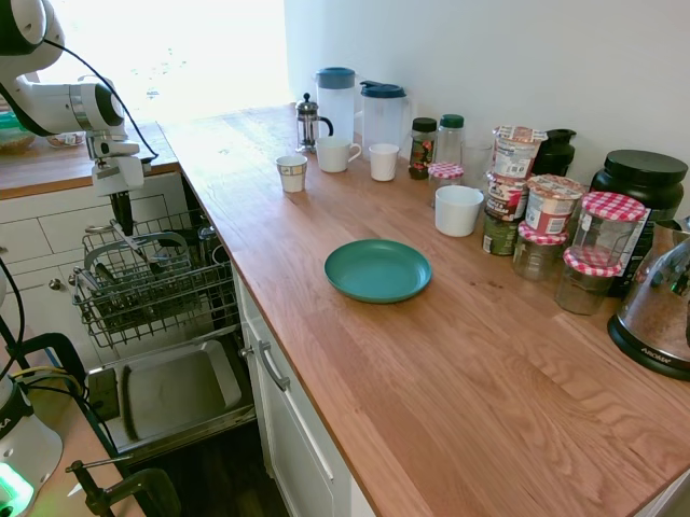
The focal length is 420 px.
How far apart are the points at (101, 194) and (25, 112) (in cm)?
24.5
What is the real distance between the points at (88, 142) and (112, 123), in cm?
9.7
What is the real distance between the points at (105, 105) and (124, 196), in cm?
20.6
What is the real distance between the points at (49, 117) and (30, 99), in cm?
4.0
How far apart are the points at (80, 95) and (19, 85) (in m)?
0.098
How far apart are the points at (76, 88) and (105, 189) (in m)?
0.235
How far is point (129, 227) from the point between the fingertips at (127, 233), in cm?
1.7
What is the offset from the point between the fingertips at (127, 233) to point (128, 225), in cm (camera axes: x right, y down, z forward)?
0.8, -1.7, -1.1
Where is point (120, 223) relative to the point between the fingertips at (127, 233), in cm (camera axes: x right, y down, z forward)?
-1.3, -2.2, -1.0
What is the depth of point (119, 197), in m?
0.951
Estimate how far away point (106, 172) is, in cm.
96.1
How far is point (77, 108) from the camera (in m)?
0.818
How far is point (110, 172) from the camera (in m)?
0.944
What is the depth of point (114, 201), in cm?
97.3
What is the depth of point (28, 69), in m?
0.662
